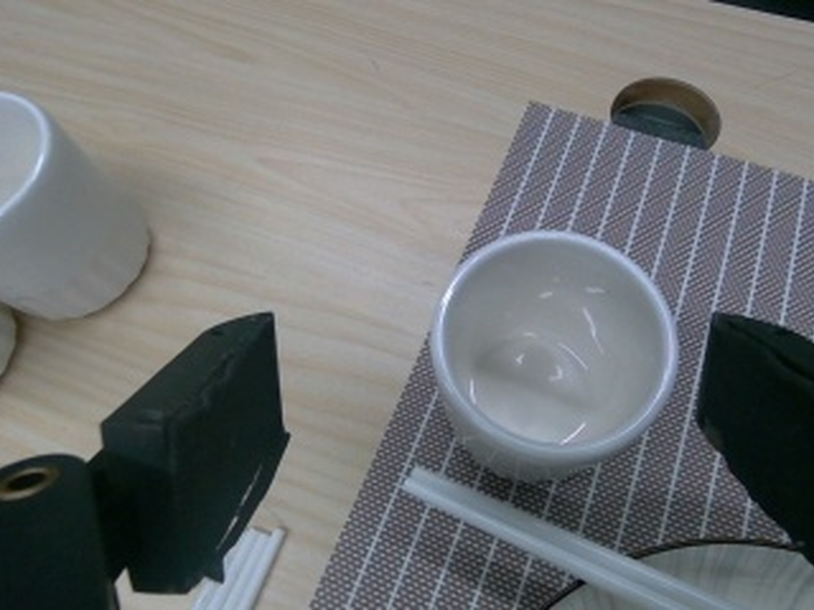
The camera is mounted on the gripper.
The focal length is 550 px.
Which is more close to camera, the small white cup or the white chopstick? white chopstick
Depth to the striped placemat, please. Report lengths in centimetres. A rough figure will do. 22
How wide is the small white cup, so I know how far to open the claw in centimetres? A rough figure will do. 6
